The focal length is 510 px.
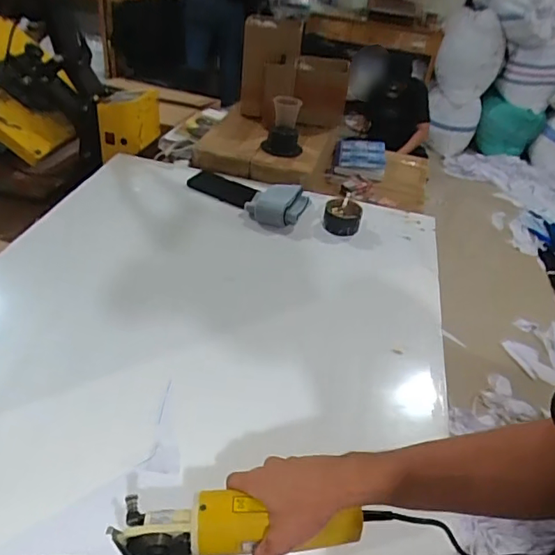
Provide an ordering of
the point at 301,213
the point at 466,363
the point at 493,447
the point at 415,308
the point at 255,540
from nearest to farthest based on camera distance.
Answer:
the point at 493,447, the point at 255,540, the point at 415,308, the point at 301,213, the point at 466,363

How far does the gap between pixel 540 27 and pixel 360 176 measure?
1595 mm

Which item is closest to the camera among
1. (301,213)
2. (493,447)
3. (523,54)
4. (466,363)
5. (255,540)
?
(493,447)

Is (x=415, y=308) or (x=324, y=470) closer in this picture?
(x=324, y=470)

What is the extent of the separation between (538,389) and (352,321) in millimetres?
1238

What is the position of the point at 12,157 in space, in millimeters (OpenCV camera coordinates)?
(-701, -316, 1352)

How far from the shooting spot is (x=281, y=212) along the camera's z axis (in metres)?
1.065

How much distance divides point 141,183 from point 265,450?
2.594 ft

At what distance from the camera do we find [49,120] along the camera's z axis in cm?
135.9

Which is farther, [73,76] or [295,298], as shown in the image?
[73,76]

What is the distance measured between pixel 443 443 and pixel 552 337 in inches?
74.42

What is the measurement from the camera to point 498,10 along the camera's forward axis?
2.293 m

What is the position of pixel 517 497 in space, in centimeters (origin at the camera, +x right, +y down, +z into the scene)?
(20.3, 18.6, 43.3)

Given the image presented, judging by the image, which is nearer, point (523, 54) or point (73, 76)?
point (73, 76)

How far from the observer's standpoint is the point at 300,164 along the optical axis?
121.8cm

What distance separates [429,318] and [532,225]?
1878 mm

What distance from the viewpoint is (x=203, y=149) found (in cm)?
132.9

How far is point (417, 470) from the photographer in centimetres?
44.8

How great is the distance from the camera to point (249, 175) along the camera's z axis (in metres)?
1.217

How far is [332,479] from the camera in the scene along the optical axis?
1.535ft

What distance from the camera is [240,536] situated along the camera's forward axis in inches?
19.43

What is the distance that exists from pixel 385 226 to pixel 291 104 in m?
0.423

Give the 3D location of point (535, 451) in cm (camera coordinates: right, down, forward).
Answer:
(21.7, 14.7, 43.1)
